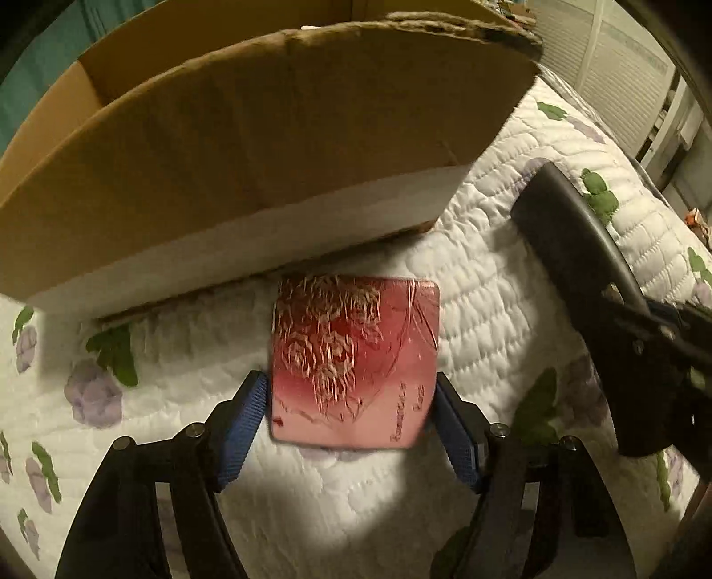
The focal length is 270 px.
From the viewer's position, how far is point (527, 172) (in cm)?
10.9

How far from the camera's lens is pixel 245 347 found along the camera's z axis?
0.108 m

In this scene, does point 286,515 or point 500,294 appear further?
point 500,294

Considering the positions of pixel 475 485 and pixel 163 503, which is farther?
pixel 163 503

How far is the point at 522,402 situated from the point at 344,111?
0.420ft

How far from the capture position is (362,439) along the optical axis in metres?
0.095

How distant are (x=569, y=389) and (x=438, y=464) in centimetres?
7.5

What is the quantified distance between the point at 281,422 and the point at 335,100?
102 mm

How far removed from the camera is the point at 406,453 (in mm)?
97

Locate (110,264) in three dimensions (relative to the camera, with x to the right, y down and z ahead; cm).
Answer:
(-7.2, -1.2, 6.1)

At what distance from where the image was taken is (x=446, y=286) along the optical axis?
113mm

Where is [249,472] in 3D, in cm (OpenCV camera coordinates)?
(-3.9, 6.9, 9.3)

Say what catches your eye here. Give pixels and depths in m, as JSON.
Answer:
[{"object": "pink tin", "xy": [356, 356], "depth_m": 0.100}, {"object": "black slab", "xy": [574, 236], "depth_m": 0.082}, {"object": "bed", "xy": [490, 290], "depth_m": 0.111}, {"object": "tall cardboard box", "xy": [267, 156], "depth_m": 0.051}]

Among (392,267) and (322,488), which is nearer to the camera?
(322,488)

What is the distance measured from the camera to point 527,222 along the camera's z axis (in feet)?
0.337

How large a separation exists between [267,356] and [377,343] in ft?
0.146

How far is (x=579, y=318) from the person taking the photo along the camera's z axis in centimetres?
8.3

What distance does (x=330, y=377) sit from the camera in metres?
0.099
